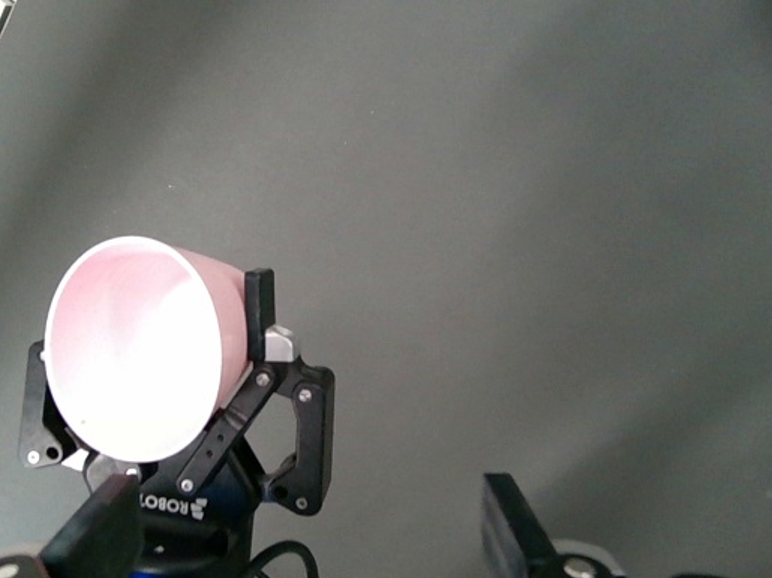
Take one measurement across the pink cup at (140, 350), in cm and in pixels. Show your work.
Physical size ≈ 8.1 cm
Endpoints: (47, 319), (236, 382)
Size in pixels = sqrt((236 - 47)^2 + (382 - 319)^2) = 199 px
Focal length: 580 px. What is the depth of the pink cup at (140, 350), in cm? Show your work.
Depth = focal length * physical size / size in pixels = 580 * 8.1 / 199 = 23.6 cm
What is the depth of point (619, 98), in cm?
54.8
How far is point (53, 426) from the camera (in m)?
0.26
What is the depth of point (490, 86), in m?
0.56
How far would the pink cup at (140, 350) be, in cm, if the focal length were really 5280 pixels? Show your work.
Depth = focal length * physical size / size in pixels = 5280 * 8.1 / 199 = 214.9 cm
